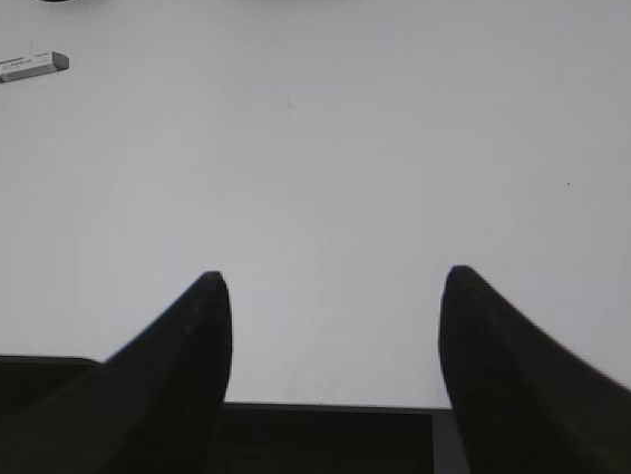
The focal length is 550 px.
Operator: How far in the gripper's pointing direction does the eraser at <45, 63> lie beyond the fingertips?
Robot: 37.8 cm along the approach axis.
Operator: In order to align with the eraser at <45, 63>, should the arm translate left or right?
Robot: It's left for the eraser at <45, 63>.
